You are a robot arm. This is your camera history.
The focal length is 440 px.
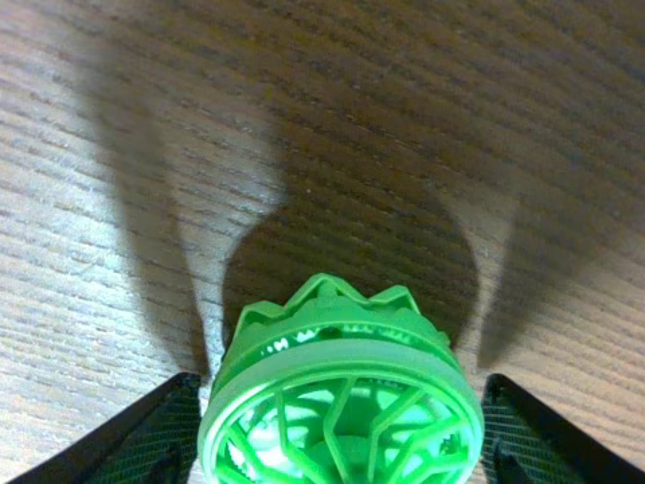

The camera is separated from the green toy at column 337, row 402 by 2.7 inches.
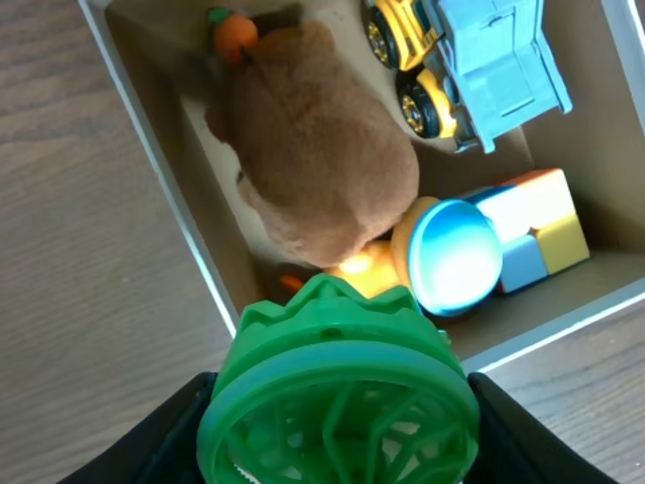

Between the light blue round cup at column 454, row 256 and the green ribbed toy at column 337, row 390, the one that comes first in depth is the green ribbed toy.
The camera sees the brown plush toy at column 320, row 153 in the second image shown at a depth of 6.9 inches.
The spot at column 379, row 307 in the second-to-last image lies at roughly 3.1 inches from the camera.
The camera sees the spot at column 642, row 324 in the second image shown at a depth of 11.2 inches.
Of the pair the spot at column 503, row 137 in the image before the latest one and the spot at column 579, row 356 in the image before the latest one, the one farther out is the spot at column 579, row 356 in the image before the latest one.
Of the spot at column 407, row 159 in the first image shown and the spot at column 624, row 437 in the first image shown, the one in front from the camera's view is the spot at column 407, row 159 in the first image shown.
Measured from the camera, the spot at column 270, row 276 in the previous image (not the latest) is 3.4 inches away.
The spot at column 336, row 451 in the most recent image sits 2.9 inches from the camera.
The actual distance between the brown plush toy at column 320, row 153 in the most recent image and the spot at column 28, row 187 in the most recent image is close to 7.2 inches.
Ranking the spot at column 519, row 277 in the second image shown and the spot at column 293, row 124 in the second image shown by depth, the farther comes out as the spot at column 519, row 277 in the second image shown.
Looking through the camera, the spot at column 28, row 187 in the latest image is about 9.9 inches away.
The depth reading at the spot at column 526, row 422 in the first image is 2.9 inches.
